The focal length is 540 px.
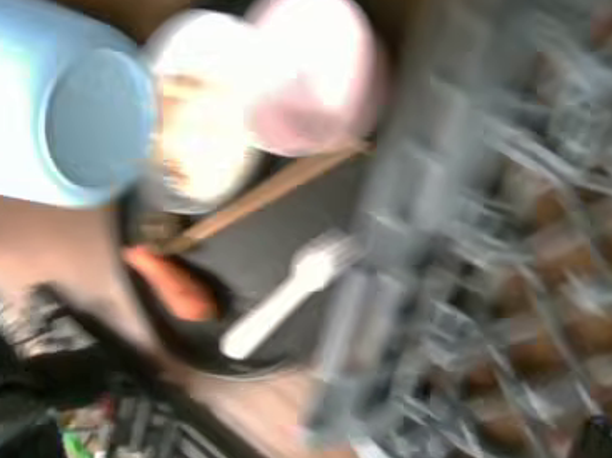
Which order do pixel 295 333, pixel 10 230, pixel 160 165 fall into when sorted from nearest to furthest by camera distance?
pixel 295 333 → pixel 160 165 → pixel 10 230

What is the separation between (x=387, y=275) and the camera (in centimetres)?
32.7

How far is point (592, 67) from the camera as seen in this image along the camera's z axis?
305mm

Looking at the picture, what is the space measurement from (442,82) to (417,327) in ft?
0.531

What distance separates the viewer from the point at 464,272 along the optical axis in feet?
1.151

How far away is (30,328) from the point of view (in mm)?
681

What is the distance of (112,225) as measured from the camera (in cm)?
61.2

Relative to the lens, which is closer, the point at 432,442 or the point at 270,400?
the point at 432,442

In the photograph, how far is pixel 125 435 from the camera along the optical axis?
545 mm

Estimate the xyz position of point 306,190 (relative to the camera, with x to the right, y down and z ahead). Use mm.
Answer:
(0, -31, 441)

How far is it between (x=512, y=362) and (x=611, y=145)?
14.1 centimetres

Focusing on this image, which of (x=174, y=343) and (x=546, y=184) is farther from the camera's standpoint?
(x=174, y=343)

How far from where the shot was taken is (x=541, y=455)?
1.044 feet

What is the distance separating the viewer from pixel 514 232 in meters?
0.332

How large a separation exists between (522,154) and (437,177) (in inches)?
2.18

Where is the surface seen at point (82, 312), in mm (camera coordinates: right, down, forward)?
(-274, 103, 669)

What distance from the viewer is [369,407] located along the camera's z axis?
34.7 centimetres

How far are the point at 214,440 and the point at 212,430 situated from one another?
0.049ft

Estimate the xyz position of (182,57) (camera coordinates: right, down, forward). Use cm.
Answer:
(-11.8, -16.4, 52.5)

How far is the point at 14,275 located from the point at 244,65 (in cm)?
53.2

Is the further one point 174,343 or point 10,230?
point 10,230

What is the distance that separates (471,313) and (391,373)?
0.067m

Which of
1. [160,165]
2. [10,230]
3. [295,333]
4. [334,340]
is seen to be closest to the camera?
[334,340]
